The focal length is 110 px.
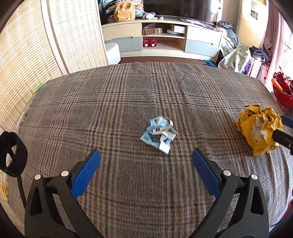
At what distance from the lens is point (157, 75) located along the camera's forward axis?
10.73 inches

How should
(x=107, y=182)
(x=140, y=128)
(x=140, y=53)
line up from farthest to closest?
(x=140, y=53), (x=140, y=128), (x=107, y=182)

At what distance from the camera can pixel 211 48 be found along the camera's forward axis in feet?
3.342

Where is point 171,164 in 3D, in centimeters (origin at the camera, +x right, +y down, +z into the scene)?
(3.4, 6.5, 14.6)

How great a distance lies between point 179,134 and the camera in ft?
0.570

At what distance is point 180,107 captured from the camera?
20.6 cm

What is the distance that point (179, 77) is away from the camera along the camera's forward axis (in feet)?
0.870

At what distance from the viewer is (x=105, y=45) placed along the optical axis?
0.933 meters

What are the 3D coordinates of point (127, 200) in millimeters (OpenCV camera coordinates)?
(-26, 107, 117)

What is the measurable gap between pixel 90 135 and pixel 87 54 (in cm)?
64.3

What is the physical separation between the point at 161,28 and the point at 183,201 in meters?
1.536

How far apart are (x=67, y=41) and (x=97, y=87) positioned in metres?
0.417

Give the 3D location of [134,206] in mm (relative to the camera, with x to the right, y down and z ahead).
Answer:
(-16, 114, 112)

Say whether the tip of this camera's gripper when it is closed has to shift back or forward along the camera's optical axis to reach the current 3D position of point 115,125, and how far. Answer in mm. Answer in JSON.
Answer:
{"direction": "forward", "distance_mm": 56}

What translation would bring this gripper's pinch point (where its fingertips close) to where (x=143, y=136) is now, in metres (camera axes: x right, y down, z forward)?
(-0.004, -0.008, 0.036)

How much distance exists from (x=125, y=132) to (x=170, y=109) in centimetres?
9.0

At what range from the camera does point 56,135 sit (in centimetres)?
17.4

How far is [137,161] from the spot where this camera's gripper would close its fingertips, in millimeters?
35

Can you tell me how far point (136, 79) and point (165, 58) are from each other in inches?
45.13

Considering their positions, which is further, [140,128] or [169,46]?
[169,46]

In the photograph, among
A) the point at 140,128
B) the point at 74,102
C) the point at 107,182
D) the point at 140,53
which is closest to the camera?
the point at 107,182

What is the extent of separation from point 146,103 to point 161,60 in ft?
3.742

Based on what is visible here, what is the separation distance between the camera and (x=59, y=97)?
24.5 cm

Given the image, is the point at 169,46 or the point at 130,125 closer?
the point at 130,125

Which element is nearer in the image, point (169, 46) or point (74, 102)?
point (74, 102)

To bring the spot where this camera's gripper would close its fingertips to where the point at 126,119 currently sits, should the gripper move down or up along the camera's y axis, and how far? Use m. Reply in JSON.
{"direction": "up", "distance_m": 0.033}

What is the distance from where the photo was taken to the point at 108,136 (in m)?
0.174
